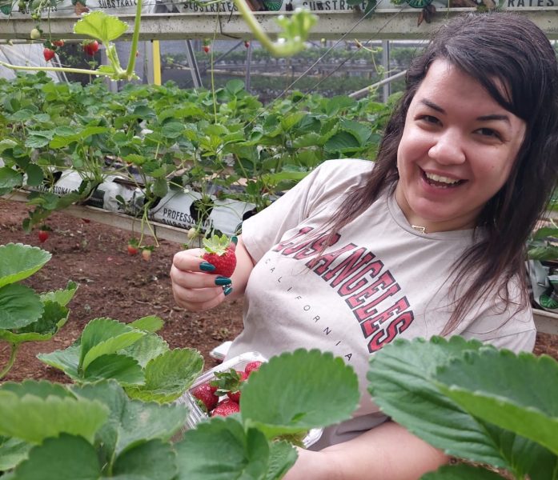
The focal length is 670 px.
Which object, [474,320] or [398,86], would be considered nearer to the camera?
[474,320]

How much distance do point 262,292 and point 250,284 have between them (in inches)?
1.7

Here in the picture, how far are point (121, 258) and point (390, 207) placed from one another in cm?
198

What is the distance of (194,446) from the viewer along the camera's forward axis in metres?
0.38

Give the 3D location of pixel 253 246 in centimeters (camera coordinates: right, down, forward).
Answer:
(-5, 1, 135)

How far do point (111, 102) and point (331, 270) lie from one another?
2253 mm

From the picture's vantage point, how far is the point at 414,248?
1145 millimetres

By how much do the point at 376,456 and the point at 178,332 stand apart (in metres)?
1.45

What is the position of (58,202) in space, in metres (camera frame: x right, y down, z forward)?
(-0.86, -0.15, 2.62)

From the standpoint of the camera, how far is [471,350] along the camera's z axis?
0.35 meters

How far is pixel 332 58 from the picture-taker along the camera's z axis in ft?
25.7

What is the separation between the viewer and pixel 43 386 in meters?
0.41

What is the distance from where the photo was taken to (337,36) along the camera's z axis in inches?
91.7

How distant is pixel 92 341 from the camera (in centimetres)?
57

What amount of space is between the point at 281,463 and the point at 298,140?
5.50 feet

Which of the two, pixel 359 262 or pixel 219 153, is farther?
pixel 219 153

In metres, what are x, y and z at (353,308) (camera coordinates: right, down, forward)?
(0.12, 0.11, 1.09)

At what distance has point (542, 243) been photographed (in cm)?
180

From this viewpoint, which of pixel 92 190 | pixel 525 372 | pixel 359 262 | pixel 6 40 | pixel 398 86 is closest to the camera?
pixel 525 372

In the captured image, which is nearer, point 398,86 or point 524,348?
point 524,348

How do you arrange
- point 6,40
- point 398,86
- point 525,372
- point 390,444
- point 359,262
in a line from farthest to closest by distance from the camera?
point 398,86
point 6,40
point 359,262
point 390,444
point 525,372

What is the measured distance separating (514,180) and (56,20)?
2745mm

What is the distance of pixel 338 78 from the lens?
24.1ft
